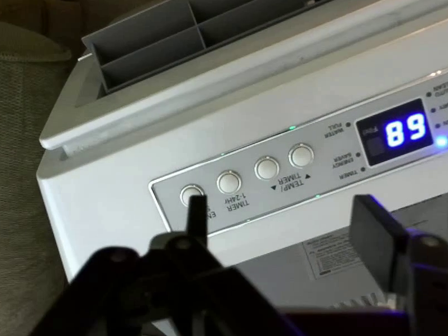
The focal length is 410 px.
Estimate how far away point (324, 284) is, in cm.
33.7
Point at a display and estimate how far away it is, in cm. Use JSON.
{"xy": [395, 132], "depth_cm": 25.2}
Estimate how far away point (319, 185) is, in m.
0.26
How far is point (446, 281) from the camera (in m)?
0.10
